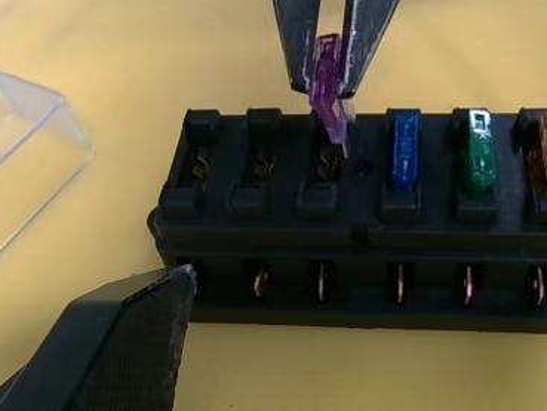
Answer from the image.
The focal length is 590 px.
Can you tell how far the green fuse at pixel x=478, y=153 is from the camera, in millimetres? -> 131
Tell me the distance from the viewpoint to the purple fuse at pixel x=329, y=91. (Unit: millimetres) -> 112
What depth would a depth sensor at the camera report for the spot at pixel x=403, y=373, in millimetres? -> 136
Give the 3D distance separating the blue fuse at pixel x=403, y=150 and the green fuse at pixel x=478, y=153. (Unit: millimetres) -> 17
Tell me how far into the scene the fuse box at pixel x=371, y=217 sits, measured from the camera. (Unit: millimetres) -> 131
